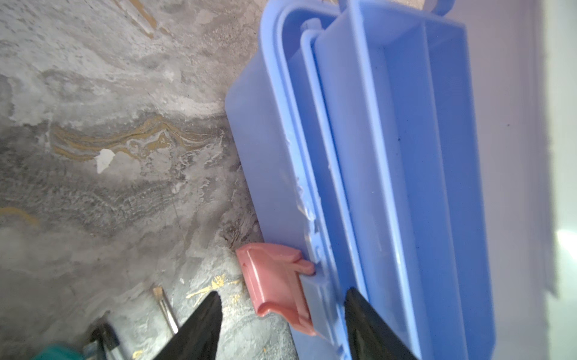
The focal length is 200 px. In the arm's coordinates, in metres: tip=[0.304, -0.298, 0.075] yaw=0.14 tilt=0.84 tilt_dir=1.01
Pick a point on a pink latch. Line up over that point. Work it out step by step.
Pink latch: at (273, 264)
Going straight down, the gripper lands at: (228, 272)
Offset right in the picture: about 0.011 m
Offset up in the picture: about 0.011 m
Picture right, in the arm's axes = (cos(yaw), sin(yaw)) = (cos(0.14), sin(0.14)) = (0.990, 0.140)
Picture up, in the arm's axes = (-sin(yaw), cos(yaw)) = (-0.140, 0.990)
Move = offset right * picture right + offset up * picture up = 0.011 * (0.990, 0.140) + 0.011 * (-0.140, 0.990) = (0.009, 0.012) m
Target = tip + move = (0.304, -0.298) + (0.009, 0.012) = (0.313, -0.286) m
Distance to move = sqrt(0.009^2 + 0.012^2) = 0.015 m
Already lined up (within 0.02 m)? 0.015 < 0.02, so yes
